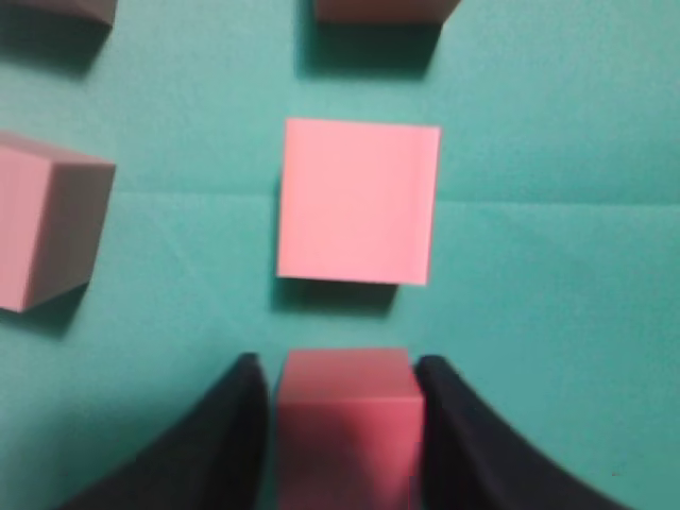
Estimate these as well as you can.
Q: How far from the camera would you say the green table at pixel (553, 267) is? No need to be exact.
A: 14 centimetres.
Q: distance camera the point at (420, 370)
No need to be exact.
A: 11 centimetres.
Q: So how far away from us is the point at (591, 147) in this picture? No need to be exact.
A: 14 centimetres.
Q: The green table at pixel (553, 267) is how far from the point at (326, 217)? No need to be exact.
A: 7 centimetres.
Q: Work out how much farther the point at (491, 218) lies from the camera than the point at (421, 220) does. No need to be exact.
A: 3 centimetres.
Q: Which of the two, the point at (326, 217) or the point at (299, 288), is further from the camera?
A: The point at (299, 288).
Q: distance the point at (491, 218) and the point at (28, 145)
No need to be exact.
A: 11 centimetres.
